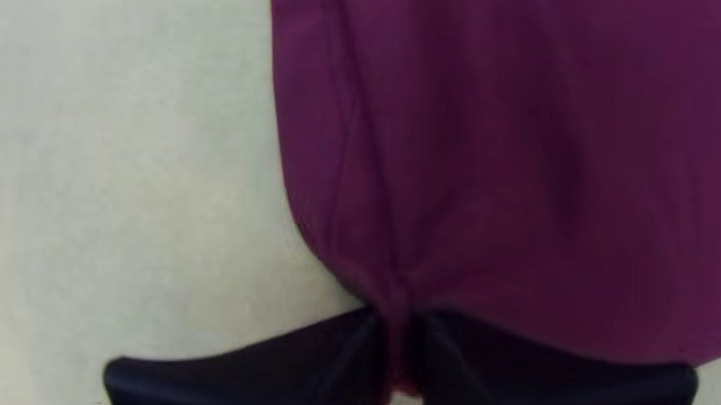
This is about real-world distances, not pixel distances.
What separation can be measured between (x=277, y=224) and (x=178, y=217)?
0.034m

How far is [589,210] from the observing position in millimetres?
111

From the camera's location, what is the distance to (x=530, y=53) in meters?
0.111

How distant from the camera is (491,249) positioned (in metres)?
0.112

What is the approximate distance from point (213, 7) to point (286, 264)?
9.2 cm

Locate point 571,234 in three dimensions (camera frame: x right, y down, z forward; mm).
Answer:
(67, 10, 111)

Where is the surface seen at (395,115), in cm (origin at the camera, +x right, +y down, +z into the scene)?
(1.0, -2.5, 11.0)

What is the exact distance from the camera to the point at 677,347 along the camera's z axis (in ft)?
0.354

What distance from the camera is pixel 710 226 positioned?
107mm

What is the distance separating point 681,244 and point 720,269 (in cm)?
2.9

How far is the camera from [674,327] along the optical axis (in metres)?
0.108

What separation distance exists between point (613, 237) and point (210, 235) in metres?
0.132

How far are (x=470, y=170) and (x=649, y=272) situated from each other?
0.257 feet

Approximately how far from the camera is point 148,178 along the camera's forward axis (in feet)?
0.385

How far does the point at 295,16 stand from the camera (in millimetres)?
115

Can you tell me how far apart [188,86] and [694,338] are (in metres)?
0.215

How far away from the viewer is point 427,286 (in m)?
0.111

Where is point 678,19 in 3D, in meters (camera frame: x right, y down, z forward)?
(0.130, -0.079, 0.108)
